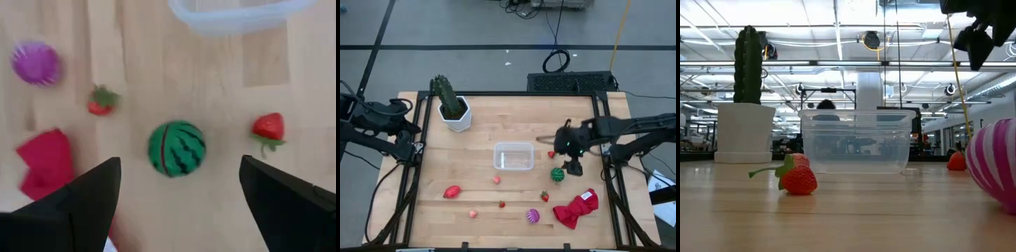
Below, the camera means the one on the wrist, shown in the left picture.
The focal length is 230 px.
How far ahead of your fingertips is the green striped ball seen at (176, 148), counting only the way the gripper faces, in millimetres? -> about 106 mm
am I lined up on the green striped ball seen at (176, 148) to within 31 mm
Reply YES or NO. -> NO
